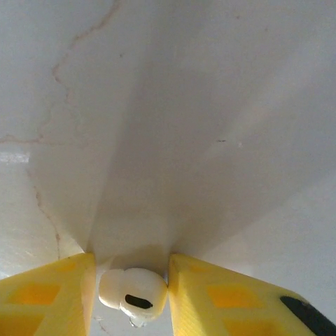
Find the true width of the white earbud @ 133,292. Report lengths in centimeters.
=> 1.6 cm.
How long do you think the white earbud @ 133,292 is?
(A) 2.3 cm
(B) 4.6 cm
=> A
